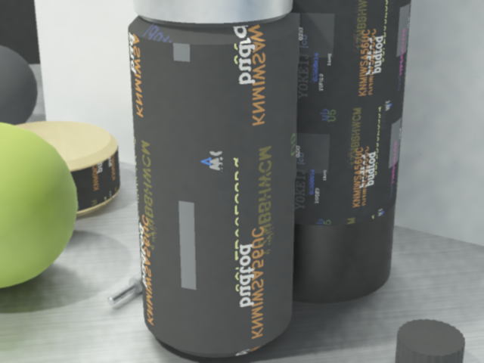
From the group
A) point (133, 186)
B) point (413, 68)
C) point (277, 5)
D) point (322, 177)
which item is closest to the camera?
point (277, 5)

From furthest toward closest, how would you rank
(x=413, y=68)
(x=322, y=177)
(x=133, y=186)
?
(x=133, y=186) → (x=413, y=68) → (x=322, y=177)

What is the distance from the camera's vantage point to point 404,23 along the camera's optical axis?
0.352 meters

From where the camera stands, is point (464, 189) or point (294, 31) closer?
point (294, 31)

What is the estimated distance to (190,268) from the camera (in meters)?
0.322

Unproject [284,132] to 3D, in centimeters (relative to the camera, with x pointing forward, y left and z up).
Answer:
(31.4, -1.6, 1.9)

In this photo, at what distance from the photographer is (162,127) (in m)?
0.304

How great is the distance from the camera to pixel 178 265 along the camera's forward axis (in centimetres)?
32.3

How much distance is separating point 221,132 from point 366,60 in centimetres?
8.0

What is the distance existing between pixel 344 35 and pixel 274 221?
8.2 cm

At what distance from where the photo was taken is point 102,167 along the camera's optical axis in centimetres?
47.1

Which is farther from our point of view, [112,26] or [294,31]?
[112,26]

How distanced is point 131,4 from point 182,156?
0.230 meters

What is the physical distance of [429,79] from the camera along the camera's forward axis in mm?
422

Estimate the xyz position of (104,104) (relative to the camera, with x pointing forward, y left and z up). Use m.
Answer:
(0.545, 0.091, 0.051)

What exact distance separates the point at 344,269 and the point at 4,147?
0.163m

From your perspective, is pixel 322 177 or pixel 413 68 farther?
pixel 413 68

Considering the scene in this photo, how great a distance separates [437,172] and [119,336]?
7.49 inches

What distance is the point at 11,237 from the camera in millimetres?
360

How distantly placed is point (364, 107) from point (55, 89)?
0.924 ft

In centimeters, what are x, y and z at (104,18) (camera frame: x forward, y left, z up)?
(52.1, 8.7, 10.3)

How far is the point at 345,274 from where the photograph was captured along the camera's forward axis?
379 millimetres

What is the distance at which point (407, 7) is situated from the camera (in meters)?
0.352
